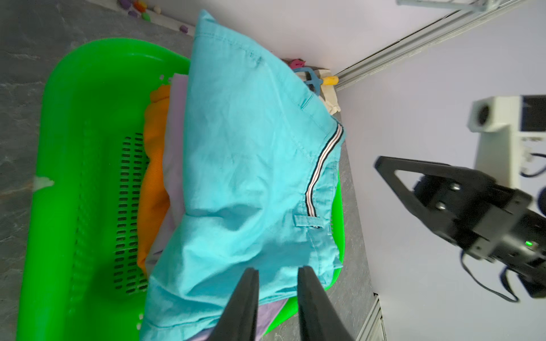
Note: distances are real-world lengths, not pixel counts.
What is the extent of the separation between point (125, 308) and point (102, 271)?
0.044 metres

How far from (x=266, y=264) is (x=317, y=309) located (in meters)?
0.139

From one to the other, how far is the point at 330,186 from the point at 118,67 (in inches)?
10.77

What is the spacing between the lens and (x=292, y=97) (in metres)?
0.221

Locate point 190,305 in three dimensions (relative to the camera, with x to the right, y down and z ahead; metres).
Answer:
(-0.060, 0.092, 0.137)

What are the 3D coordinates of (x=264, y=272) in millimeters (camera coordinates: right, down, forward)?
(-9, 92, 181)

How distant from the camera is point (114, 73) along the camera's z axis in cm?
15.9

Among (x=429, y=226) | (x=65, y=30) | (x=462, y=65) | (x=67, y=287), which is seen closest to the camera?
(x=67, y=287)

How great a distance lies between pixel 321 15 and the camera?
372 millimetres

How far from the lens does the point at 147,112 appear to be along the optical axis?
19.6 centimetres

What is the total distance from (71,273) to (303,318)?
0.154 meters

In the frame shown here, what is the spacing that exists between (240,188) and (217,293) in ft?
0.244

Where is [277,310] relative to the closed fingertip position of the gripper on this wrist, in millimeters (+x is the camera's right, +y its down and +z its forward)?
(4, 97, 116)

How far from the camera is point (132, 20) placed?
0.805 feet

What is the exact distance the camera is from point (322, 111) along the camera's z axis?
0.260 metres

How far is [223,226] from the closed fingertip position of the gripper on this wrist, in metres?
0.062

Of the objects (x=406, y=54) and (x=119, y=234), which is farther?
(x=406, y=54)

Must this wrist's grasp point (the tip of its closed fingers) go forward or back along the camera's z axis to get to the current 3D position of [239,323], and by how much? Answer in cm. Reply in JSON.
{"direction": "back", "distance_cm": 3.2}

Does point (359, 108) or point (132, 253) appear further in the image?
point (359, 108)

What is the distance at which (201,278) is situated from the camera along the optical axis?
0.138m

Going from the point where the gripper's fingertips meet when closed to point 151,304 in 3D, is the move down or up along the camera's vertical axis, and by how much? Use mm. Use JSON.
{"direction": "down", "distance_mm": 39}

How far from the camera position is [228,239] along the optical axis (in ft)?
0.485

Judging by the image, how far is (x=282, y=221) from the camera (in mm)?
223

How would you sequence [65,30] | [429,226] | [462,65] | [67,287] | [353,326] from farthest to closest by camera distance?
[353,326] → [462,65] → [65,30] → [429,226] → [67,287]

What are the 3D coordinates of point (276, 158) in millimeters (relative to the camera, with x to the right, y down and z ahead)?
(2, -10, 204)

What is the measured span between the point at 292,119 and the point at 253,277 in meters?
0.173

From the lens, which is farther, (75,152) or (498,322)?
(498,322)
